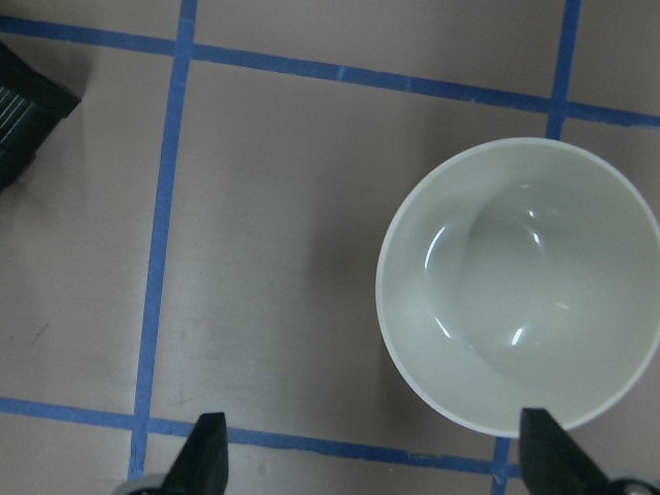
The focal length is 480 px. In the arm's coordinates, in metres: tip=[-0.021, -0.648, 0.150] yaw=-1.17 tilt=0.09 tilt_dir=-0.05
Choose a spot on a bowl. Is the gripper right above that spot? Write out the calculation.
Bowl: pixel (519, 270)
Spot straight below the gripper: (345, 331)
Error right in the image ≈ 0.113 m
Error up in the image ≈ 0.036 m
Image right, in the arm's axes = (cos(yaw), sin(yaw)) = (cos(-1.17), sin(-1.17)) = (0.390, -0.921)
Image up, in the arm's axes = (-sin(yaw), cos(yaw)) = (0.921, 0.390)
Move = error right × image right + error up × image up = 0.113 × (0.390, -0.921) + 0.036 × (0.921, 0.390) = (0.077, -0.090) m
New position = tip + move = (-0.021, -0.648) + (0.077, -0.090) = (0.056, -0.738) m
Length of the move = √(0.077² + (-0.090)²) = 0.118 m
Lined up (within 0.02 m)? 0.118 ≥ 0.02, so no
